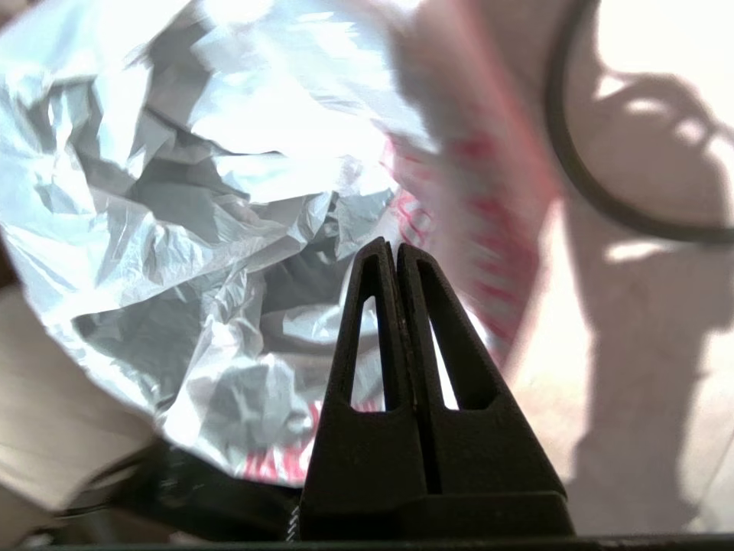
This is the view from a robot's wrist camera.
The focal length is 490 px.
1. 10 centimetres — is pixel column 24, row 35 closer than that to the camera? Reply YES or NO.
NO.
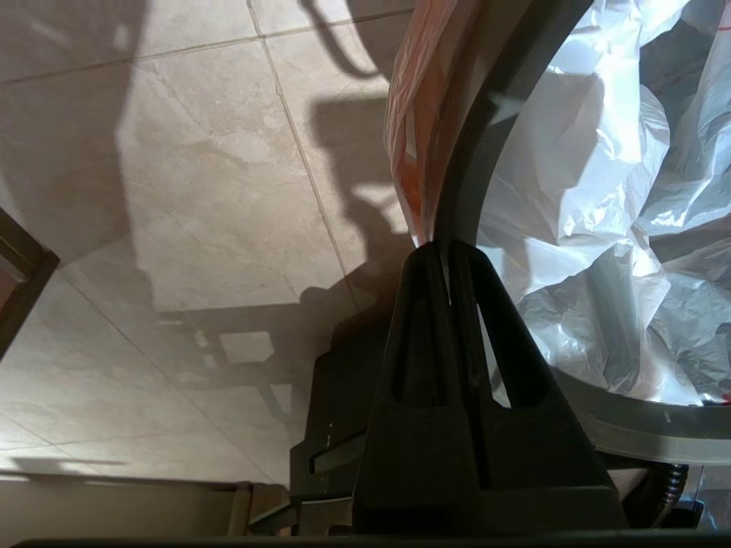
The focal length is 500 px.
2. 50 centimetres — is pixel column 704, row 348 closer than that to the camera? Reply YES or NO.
YES.
